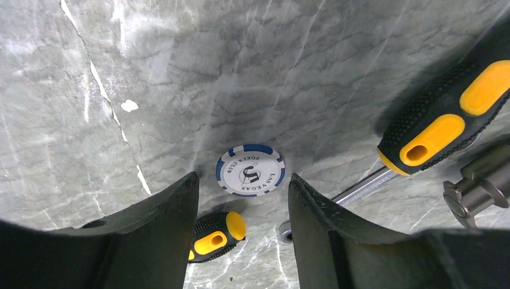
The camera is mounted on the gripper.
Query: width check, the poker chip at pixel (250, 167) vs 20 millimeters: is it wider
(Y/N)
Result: Y
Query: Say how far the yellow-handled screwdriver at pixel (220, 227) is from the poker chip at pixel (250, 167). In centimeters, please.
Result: roughly 4.1 centimeters
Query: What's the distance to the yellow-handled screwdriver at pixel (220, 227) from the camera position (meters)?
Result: roughly 0.154 meters
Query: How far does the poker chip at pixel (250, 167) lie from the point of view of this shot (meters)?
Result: roughly 0.148 meters
